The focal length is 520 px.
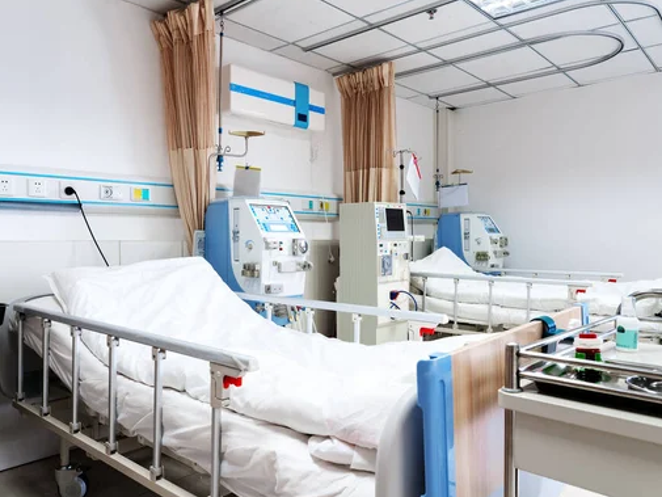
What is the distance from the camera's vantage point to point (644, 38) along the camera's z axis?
159 inches

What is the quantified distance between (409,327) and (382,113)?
1806mm

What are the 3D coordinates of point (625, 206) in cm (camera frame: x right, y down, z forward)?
(284, -40, 505)

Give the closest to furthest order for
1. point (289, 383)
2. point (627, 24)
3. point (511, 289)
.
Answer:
1. point (289, 383)
2. point (627, 24)
3. point (511, 289)

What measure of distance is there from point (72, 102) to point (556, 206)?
15.1 feet

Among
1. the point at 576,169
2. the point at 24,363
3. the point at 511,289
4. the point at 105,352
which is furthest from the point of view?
the point at 576,169

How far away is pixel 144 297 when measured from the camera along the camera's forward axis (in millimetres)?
2539

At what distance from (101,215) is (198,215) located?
1.88 ft

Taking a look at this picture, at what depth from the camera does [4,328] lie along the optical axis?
8.36ft

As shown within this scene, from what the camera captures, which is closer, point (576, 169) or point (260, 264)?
point (260, 264)

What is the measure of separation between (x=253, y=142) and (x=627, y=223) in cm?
366

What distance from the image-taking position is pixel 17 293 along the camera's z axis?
2701mm

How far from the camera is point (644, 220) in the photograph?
4.97 metres

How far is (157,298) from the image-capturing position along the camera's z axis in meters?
2.55

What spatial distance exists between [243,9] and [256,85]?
56 cm

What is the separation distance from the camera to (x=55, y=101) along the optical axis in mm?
2865

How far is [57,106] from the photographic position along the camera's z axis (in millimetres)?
2871

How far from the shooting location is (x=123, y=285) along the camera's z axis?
254 centimetres

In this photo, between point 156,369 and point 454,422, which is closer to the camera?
point 454,422

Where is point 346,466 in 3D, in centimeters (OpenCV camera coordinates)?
(4, 57, 134)

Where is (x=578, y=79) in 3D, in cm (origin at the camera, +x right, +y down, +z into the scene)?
(238, -163, 504)

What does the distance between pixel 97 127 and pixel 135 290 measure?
113 centimetres

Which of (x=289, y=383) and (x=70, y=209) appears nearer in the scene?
(x=289, y=383)
